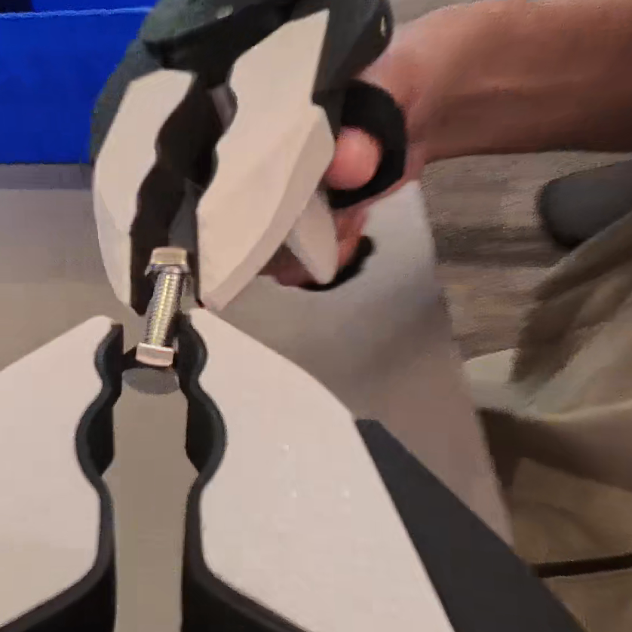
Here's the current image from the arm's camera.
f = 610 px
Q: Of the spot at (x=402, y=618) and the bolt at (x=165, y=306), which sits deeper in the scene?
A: The bolt at (x=165, y=306)
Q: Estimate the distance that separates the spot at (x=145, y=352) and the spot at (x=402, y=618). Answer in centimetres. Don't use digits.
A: Eight centimetres
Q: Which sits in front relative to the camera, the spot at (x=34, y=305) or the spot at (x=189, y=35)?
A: The spot at (x=189, y=35)
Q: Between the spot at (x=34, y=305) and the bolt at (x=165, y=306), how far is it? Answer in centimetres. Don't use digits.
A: Twenty-one centimetres
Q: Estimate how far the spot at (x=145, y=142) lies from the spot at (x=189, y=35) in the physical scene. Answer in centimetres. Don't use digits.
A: Five centimetres
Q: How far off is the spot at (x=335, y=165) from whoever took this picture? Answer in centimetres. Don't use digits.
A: Nineteen centimetres
